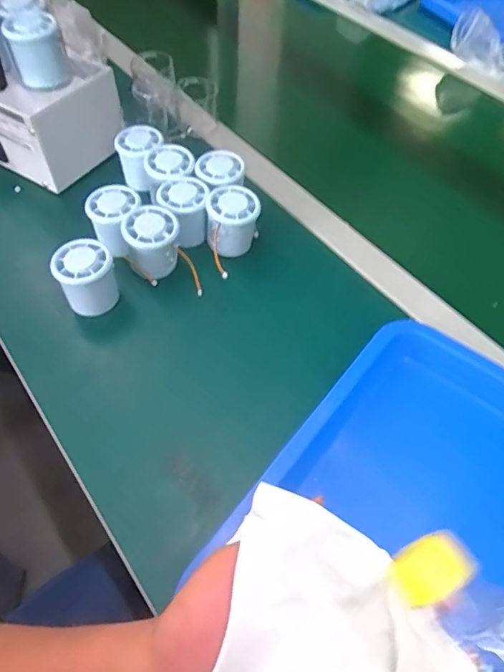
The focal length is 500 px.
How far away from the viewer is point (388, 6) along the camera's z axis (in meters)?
0.95

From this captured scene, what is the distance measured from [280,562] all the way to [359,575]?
4.6 centimetres

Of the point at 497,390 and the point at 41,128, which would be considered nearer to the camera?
the point at 497,390

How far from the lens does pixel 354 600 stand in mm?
286

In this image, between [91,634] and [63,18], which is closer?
[91,634]

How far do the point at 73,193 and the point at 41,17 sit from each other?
0.19 metres

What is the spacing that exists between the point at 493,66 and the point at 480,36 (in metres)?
0.05

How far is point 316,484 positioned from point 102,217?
344mm

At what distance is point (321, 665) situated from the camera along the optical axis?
27.9cm

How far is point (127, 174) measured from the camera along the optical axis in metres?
0.62

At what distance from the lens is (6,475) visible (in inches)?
45.22

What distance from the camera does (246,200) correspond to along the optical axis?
54.2cm

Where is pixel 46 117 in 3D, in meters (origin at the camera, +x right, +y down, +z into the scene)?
(-0.225, -0.239, 0.554)

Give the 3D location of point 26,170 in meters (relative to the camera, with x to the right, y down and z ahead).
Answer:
(-0.293, -0.216, 0.656)

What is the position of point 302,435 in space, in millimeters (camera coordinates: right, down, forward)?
(41, 81, 410)

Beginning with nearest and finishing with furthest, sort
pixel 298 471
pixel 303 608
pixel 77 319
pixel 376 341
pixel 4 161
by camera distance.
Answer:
pixel 303 608
pixel 298 471
pixel 376 341
pixel 77 319
pixel 4 161

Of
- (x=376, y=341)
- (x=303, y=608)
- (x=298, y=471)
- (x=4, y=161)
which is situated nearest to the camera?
(x=303, y=608)

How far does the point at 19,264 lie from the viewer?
0.58 metres

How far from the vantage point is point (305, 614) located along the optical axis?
282 millimetres

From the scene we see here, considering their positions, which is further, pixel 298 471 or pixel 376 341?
pixel 376 341

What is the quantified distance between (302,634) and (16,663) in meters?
0.17

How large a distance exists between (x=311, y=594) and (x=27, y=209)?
57.2cm

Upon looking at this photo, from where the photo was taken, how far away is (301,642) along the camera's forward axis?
28.0 centimetres
